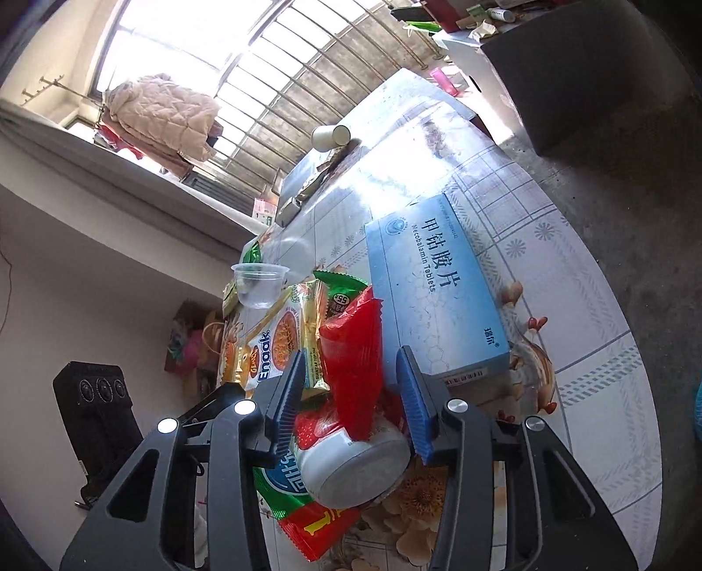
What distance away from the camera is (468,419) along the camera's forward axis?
0.068 m

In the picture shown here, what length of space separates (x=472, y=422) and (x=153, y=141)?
1.911 meters

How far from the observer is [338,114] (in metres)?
1.725

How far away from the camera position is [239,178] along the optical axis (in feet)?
7.050

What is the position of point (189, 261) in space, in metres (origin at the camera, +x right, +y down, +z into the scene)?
(-0.757, -0.138, 1.123)

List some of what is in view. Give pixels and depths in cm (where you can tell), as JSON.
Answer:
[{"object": "biscuit packet", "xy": [272, 347], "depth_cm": 18.6}, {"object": "white bottle", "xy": [351, 466], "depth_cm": 11.1}, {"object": "red wrapper", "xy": [356, 356], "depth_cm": 12.2}, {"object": "clear cup", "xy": [259, 286]}, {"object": "blue box", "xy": [435, 299], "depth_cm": 15.0}]

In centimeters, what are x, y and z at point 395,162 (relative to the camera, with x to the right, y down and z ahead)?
(5.7, -15.8, 30.4)

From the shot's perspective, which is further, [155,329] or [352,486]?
[155,329]

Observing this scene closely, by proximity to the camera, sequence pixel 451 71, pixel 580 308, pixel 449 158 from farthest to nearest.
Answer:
1. pixel 451 71
2. pixel 449 158
3. pixel 580 308

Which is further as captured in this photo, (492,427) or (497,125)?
(497,125)

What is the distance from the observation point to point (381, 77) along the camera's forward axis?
1475 millimetres

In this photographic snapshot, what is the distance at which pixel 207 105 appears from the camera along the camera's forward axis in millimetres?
1274

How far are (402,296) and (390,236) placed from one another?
5.2 cm

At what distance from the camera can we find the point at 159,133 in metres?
1.120

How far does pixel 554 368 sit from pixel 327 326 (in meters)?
0.129

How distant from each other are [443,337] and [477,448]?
83mm

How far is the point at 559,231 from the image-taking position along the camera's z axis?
13.6 centimetres

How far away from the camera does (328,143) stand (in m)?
0.556
